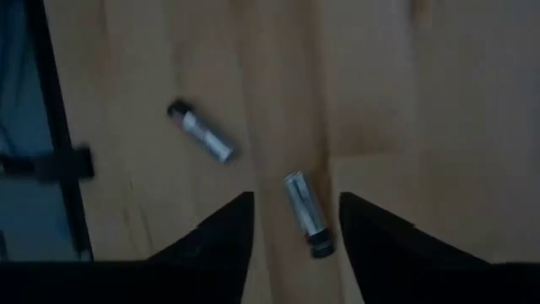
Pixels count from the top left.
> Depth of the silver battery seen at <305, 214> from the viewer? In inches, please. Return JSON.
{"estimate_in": 5.6}
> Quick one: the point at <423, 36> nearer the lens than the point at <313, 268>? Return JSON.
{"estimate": true}
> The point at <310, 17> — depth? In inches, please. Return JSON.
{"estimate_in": 5.5}
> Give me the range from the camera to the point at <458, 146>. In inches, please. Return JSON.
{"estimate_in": 5.0}
